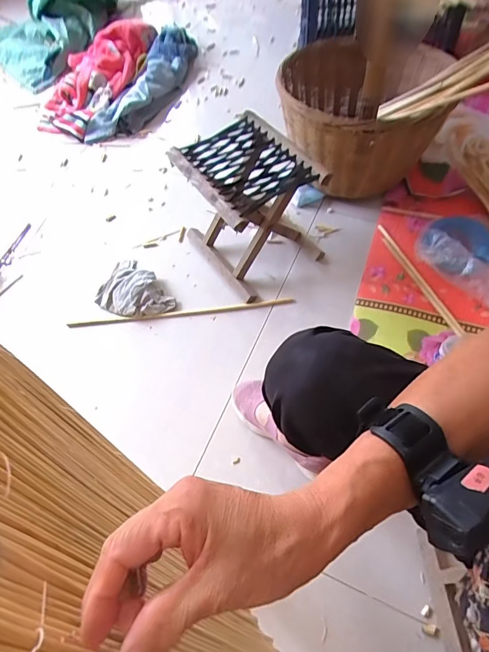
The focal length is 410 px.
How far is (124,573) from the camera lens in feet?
0.685

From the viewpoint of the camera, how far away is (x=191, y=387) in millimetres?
865

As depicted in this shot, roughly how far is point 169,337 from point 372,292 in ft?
1.558

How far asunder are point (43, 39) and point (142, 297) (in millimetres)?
1150

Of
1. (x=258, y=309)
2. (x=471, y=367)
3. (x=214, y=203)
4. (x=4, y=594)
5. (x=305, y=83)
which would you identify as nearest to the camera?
(x=4, y=594)

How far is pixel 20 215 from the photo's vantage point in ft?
3.657

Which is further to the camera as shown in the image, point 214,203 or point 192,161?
point 192,161

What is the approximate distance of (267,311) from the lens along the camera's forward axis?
3.055 ft

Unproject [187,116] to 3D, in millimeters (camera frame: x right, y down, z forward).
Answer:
(-187, -682, 1322)

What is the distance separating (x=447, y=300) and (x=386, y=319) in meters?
0.155

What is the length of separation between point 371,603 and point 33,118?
1583 millimetres

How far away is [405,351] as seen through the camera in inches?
32.24

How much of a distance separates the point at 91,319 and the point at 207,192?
0.413 metres

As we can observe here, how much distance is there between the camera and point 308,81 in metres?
1.019

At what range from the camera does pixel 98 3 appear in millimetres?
1416

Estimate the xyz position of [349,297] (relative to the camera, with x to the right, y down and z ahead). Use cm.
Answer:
(25.1, -6.7, 96.8)

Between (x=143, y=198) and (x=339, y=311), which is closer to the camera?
(x=339, y=311)

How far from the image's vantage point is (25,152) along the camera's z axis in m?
1.250

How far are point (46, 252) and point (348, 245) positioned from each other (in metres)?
0.787

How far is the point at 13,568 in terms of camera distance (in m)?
0.210

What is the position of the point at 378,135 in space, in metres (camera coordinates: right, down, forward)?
(0.286, -0.408, 0.868)

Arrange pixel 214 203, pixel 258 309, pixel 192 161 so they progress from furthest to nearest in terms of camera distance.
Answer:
1. pixel 258 309
2. pixel 192 161
3. pixel 214 203

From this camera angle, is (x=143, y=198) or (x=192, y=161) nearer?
(x=192, y=161)
